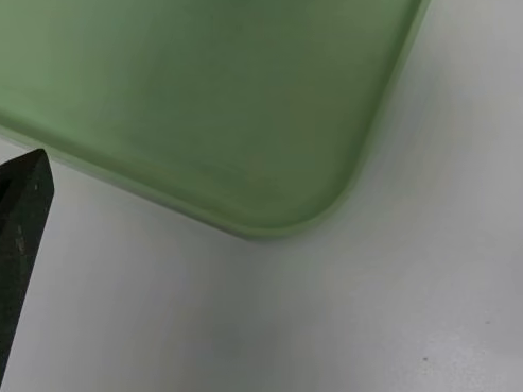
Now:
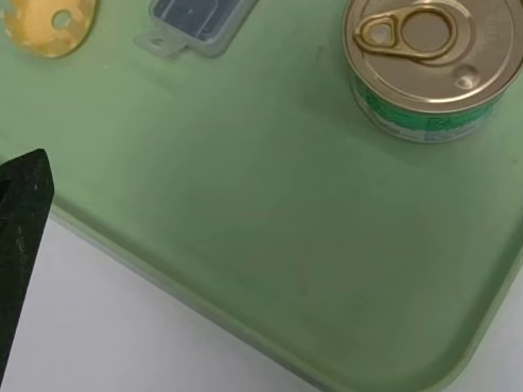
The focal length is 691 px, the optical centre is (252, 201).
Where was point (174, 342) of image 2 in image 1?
[78, 210]
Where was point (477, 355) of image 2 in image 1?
[367, 173]
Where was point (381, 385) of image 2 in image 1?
[280, 216]
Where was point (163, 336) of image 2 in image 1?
[66, 206]
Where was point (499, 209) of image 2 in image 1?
[373, 26]
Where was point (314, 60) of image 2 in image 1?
out of view
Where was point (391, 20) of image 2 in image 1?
out of view
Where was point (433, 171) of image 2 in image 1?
out of view
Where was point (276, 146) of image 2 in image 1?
out of view
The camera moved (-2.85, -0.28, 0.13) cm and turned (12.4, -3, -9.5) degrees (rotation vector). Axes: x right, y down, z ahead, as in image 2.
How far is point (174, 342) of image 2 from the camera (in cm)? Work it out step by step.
Same point in image 1: (78, 210)
Lens distortion: small
Without the rotation = (78, 210) rotated by (-12.4, 3, 9.5) degrees = (101, 334)
Shift in x = 101 - 174 = -73 px
Pixels from centre = 101 - 252 = -151 px
Depth = (focal length * move right - pixels from centre * move ahead) / shift = (691 * (-2.85) - (-151) * 0.13) / (-73) = (-1969.35 - (-19.63)) / (-73) = -1949.72 / (-73) = 26.7 cm
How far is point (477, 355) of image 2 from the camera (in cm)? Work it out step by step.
Same point in image 1: (367, 173)
Lens distortion: small
Without the rotation = (367, 173) rotated by (-12.4, 3, 9.5) degrees = (397, 347)
Shift in x = 397 - 477 = -80 px
Pixels from centre = 397 - 252 = 145 px
Depth = (focal length * move right - pixels from centre * move ahead) / shift = (691 * (-2.85) - 145 * 0.13) / (-80) = (-1969.35 - 18.85) / (-80) = -1988.2 / (-80) = 24.9 cm
